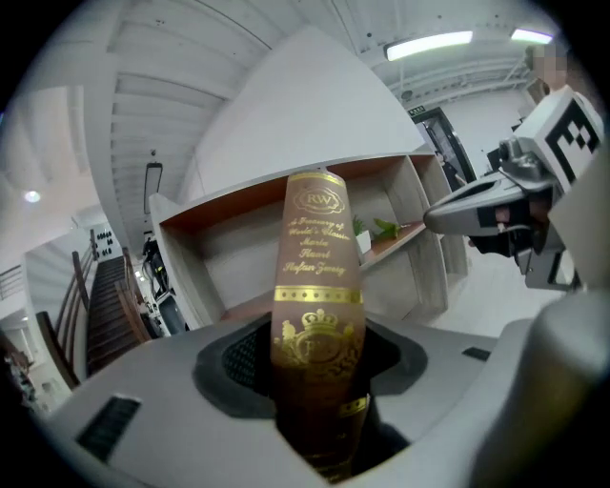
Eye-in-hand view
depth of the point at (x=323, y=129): 0.705 m
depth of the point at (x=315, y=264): 0.085 m
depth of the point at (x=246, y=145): 1.016 m
